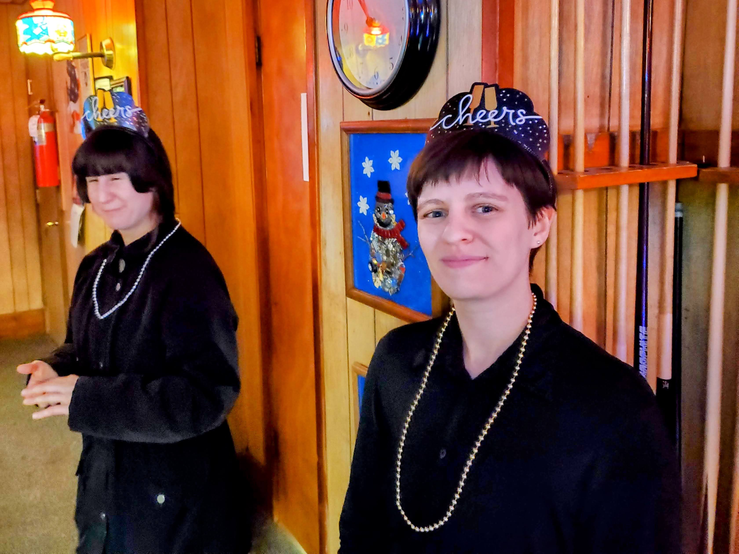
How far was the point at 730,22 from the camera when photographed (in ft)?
3.88

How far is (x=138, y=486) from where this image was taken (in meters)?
1.50

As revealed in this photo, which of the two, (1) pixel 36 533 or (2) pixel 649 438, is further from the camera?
(1) pixel 36 533

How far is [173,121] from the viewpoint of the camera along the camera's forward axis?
2.54 m

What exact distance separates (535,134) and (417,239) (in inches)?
15.5

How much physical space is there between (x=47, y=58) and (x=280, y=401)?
11.2 ft

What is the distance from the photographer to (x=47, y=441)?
325 centimetres

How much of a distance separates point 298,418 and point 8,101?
387 centimetres

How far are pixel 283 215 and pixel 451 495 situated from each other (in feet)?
4.38

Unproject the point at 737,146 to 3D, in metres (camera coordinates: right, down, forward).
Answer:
(0.75, -0.27, 1.26)

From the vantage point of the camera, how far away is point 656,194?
136 centimetres

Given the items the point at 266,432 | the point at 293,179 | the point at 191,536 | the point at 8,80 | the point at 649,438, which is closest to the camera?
the point at 649,438

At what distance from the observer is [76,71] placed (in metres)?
3.46

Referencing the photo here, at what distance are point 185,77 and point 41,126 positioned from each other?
7.01ft

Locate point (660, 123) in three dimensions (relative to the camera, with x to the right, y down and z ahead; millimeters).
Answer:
(639, -337, 1358)

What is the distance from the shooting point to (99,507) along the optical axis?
1.51m

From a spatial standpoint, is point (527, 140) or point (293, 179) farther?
point (293, 179)

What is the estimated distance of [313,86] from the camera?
162 cm

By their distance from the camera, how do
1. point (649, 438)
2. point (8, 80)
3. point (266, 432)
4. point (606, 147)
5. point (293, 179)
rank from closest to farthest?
point (649, 438) < point (606, 147) < point (293, 179) < point (266, 432) < point (8, 80)

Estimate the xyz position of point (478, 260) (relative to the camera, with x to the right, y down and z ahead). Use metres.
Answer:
(0.16, -0.02, 0.90)

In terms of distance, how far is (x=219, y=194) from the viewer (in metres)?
2.43

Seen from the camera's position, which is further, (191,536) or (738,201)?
(191,536)

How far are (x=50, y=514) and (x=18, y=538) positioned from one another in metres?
0.17
